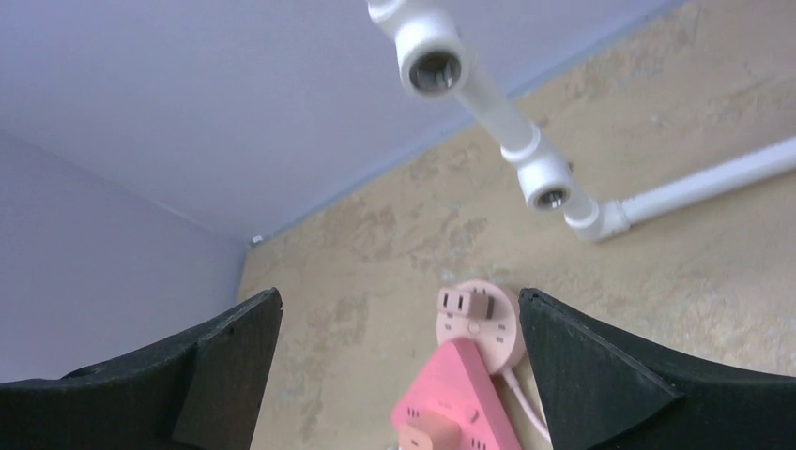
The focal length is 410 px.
If this photo were rotated 90 degrees counterclockwise, would the pink triangular power strip at (451, 391) end up above or below the white pipe at (767, 163)? below
After trading the spots of the pink triangular power strip at (451, 391) and the white pipe at (767, 163), which way would the pink triangular power strip at (451, 391) have moved in the picture, left or right? right
After applying np.flipud to the image, which would appear higher, the pink triangular power strip at (451, 391) or the white pipe at (767, 163)? the pink triangular power strip
